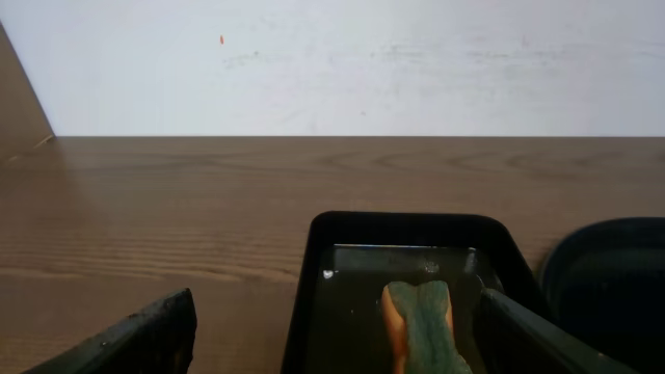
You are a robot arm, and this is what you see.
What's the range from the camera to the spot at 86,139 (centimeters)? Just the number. 61.7
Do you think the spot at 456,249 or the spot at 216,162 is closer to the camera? spot at 456,249
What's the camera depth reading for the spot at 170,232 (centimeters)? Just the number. 38.3
